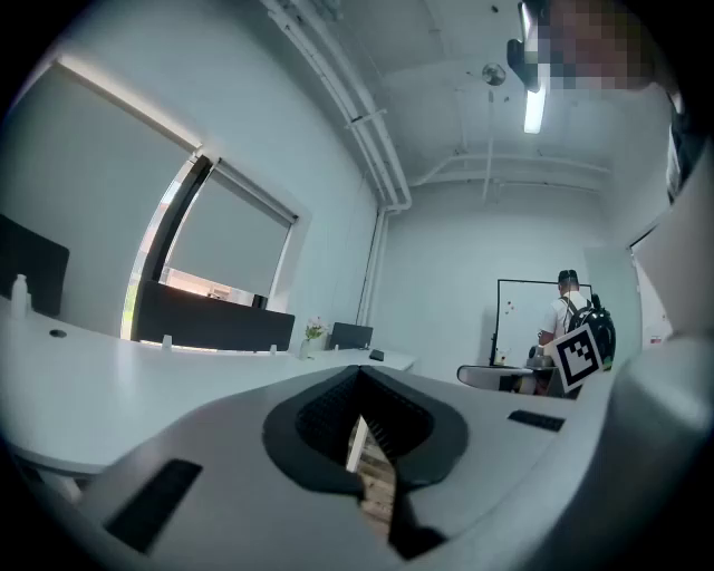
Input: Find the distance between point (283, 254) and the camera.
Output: approx. 1.210m
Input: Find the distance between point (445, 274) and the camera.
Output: approx. 2.018m
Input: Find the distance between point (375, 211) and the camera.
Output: approx. 2.245m
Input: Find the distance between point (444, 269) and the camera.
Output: approx. 2.041m
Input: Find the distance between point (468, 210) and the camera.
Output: approx. 2.097m
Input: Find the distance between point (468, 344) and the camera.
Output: approx. 1.705m
